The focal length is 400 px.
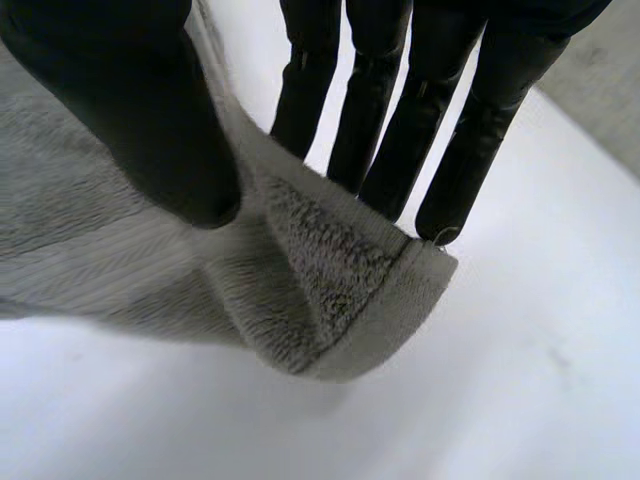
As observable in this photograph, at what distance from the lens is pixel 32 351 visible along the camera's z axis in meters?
0.175

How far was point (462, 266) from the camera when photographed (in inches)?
12.00

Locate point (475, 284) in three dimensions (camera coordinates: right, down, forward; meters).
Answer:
(0.121, 0.036, 0.299)

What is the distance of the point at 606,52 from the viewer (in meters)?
0.505

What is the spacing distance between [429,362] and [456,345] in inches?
1.08

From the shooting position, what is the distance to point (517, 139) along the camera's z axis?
18.07 inches

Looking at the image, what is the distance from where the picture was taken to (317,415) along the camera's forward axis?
0.204 metres

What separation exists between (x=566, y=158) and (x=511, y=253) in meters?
0.232

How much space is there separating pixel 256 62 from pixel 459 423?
1.048ft

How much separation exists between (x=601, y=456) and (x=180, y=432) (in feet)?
0.868

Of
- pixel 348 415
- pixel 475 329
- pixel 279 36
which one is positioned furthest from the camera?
pixel 279 36

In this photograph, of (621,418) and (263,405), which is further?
(621,418)

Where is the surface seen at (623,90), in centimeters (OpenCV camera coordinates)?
(39.9, -19.0, 50.7)

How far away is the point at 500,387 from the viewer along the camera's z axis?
0.839 ft

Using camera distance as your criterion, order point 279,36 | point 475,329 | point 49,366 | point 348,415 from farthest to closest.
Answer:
point 279,36 > point 475,329 > point 348,415 > point 49,366

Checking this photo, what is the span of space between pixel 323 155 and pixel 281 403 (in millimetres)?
191

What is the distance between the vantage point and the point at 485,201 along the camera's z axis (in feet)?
1.193

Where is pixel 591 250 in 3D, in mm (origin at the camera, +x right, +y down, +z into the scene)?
(273, 14, 388)

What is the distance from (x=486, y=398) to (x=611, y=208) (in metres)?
0.343

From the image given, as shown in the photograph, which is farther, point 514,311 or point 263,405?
point 514,311

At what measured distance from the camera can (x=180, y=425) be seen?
0.590 feet

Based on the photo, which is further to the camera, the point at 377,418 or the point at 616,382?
the point at 616,382

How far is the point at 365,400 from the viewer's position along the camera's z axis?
0.218 meters
